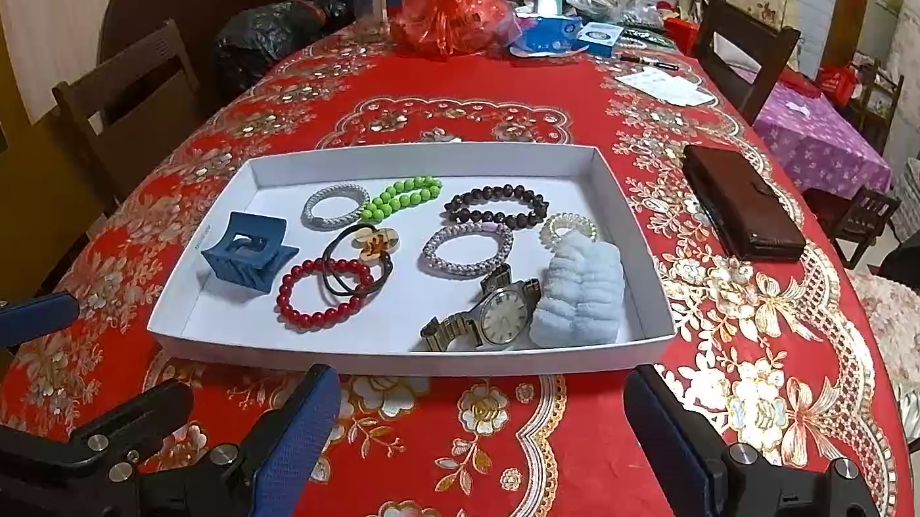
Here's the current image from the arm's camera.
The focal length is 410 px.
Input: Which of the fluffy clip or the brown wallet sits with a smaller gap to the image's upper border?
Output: the brown wallet
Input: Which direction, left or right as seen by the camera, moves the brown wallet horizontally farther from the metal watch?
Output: right
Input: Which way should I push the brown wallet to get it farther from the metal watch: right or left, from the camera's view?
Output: right
